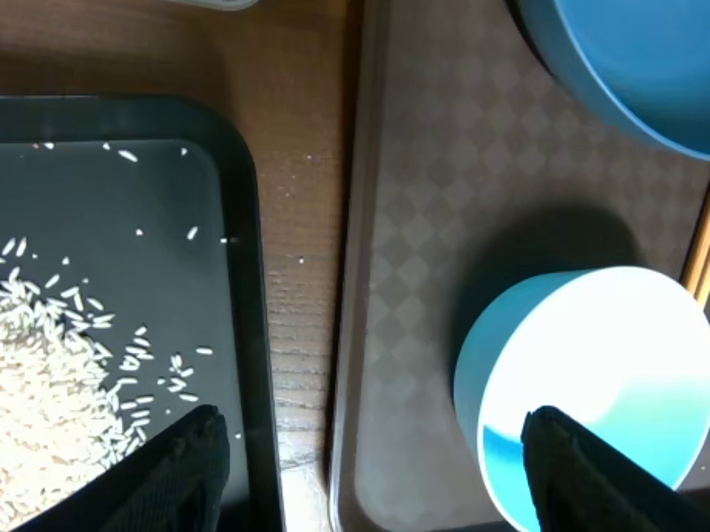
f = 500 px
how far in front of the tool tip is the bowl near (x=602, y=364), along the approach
About 13.0 centimeters.
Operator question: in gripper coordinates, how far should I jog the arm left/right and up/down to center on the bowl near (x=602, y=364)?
Right: 11.4 centimeters; down: 8.7 centimeters.
